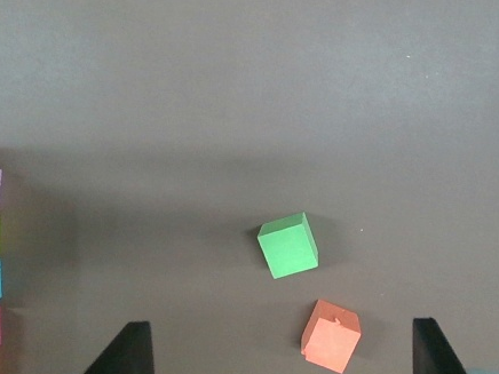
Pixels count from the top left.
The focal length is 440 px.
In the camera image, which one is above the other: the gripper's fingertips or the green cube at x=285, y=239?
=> the green cube at x=285, y=239
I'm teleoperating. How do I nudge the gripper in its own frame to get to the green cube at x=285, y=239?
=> left 2.0 centimetres, down 7.9 centimetres, forward 38.3 centimetres
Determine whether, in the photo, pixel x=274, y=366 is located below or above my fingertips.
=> below
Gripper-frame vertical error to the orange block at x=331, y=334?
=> down 20.6 centimetres
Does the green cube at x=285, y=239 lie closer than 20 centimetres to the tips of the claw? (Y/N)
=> N
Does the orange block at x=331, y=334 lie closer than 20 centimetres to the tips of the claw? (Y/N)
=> N
